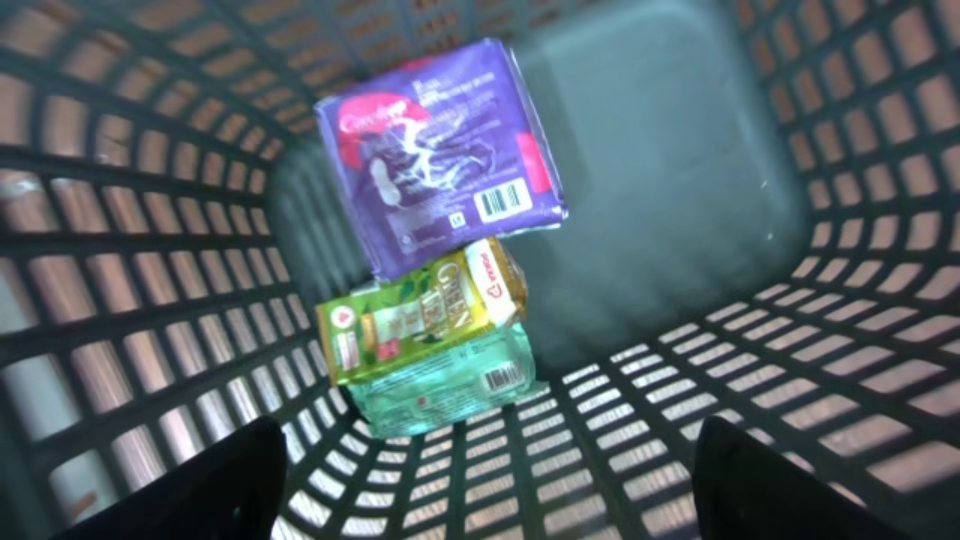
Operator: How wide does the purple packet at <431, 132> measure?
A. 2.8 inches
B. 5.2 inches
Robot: B
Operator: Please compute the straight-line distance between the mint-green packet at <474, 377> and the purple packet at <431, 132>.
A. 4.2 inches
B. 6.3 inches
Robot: B
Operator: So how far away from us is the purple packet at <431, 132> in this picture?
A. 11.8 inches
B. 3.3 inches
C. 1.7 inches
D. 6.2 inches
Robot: A
